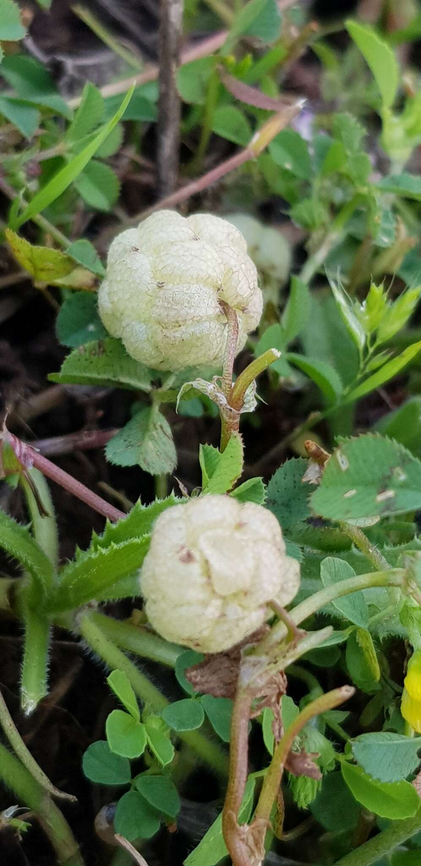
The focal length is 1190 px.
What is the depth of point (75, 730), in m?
0.083
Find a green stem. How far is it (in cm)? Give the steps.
Position in the image: (148, 691)
Endpoints: (79, 622), (226, 774)
Size in the image = sqrt((226 - 79)^2 + (774 - 622)^2) = 211 px
Actual size ≈ 1.4 cm
Depth = focal length * actual size / size in the image = 1190 * 1.4 / 211 = 7.9 cm
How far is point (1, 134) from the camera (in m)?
0.089
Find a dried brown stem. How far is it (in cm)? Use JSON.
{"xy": [74, 442], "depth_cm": 8.8}
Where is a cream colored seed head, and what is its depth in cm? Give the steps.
Position in the image: (179, 290)
Endpoints: (113, 335), (243, 240)
Size in the image = sqrt((243 - 113)^2 + (335 - 240)^2) = 161 px
Actual size ≈ 1.1 cm
Depth = focal length * actual size / size in the image = 1190 * 1.1 / 161 = 8.1 cm
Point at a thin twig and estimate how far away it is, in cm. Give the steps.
Position in the image: (227, 164)
Endpoints: (125, 226), (303, 103)
Size in the image = sqrt((303 - 125)^2 + (226 - 103)^2) = 216 px
Actual size ≈ 1.7 cm
Depth = focal length * actual size / size in the image = 1190 * 1.7 / 216 = 9.4 cm
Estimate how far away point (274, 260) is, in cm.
9.8
